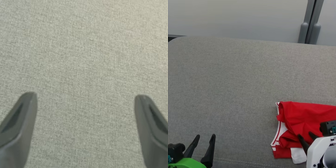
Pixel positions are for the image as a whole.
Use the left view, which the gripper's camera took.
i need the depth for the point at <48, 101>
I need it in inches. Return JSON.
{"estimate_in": 8.5}
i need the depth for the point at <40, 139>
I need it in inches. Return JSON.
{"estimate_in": 7.7}
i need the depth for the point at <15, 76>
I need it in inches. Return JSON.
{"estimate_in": 8.6}
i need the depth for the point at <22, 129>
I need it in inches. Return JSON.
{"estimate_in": 3.2}
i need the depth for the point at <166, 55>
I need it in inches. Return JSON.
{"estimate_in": 12.1}
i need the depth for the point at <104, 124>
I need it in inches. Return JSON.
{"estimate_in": 8.7}
